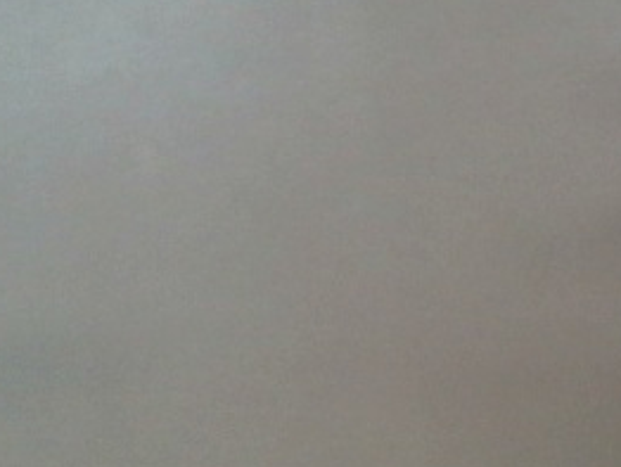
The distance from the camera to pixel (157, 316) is 61.9cm.
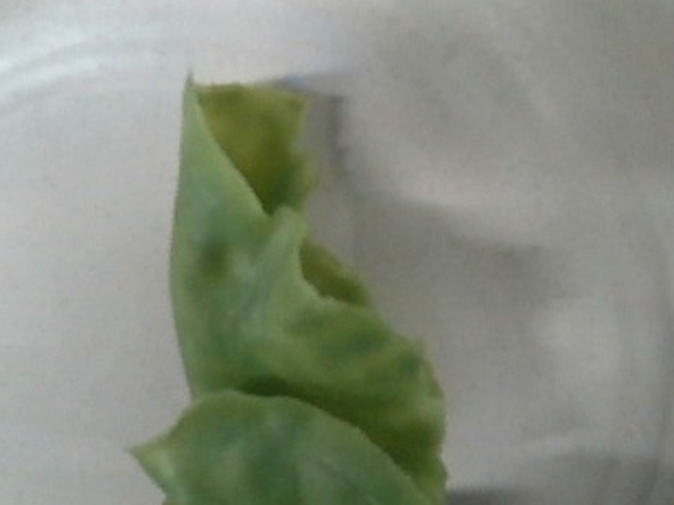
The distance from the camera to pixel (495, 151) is 13.0cm.
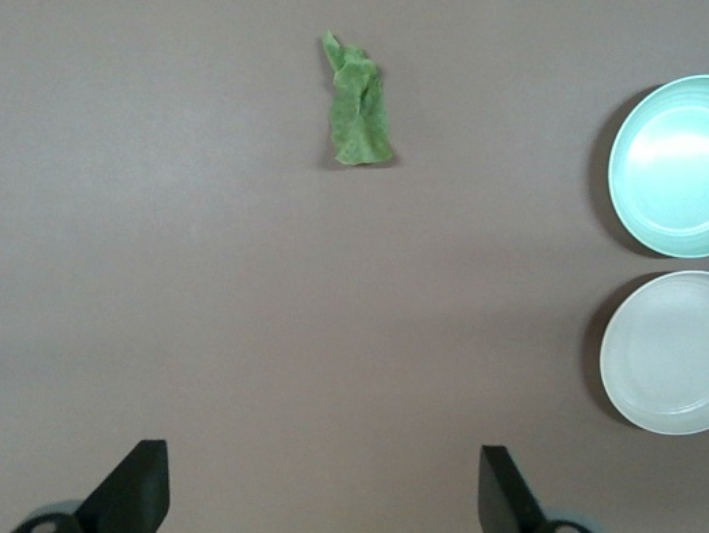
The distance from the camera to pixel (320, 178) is 60.6cm.
